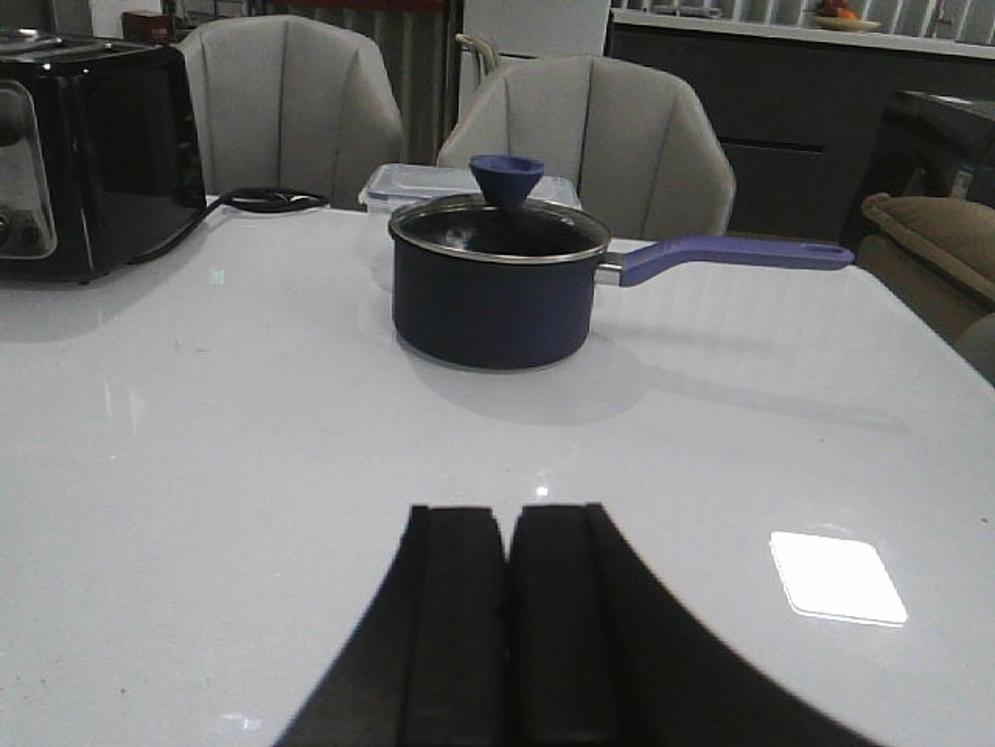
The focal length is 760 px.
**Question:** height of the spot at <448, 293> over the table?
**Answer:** Approx. 0.059m.

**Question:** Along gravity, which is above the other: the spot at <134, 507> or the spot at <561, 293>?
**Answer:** The spot at <561, 293>.

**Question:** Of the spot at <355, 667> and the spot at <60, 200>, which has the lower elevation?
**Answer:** The spot at <60, 200>.

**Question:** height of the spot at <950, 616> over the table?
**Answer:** Approx. 0.000m.

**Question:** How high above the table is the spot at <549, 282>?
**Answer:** Approx. 0.075m.

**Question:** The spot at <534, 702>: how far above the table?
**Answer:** Approx. 0.201m.

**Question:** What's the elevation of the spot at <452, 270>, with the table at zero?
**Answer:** Approx. 0.079m.

